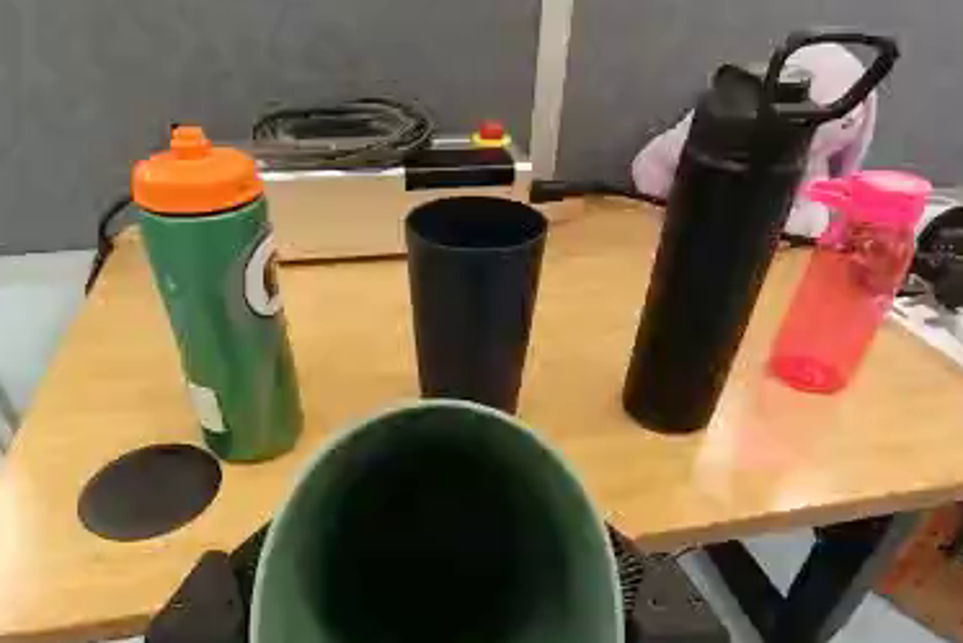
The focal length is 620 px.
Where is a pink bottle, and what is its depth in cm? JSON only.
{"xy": [863, 256], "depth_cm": 46.3}
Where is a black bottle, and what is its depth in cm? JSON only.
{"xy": [755, 127], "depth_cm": 34.2}
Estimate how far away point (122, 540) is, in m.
0.398
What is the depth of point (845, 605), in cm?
94.3
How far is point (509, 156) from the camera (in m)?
0.700
